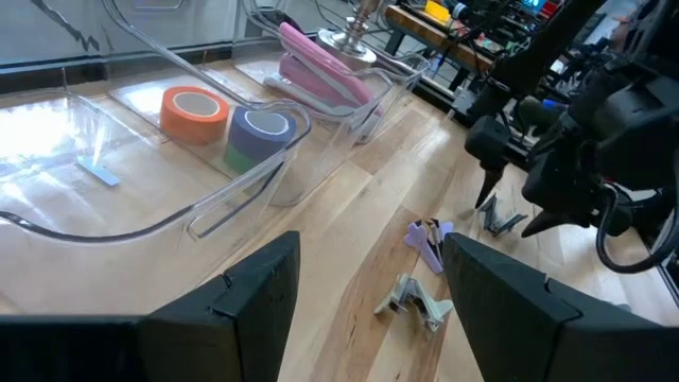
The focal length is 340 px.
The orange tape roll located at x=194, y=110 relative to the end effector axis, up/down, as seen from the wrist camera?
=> Up by 0.019 m.
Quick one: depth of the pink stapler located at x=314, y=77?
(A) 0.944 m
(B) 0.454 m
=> B
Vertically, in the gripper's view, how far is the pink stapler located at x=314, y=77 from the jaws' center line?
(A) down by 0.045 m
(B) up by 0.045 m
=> B
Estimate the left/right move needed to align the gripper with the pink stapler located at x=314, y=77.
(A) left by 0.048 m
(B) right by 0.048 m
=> A
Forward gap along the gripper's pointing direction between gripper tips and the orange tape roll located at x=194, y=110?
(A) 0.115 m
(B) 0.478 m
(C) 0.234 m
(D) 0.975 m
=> C
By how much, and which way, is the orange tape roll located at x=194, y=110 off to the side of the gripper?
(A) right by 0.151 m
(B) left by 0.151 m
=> B
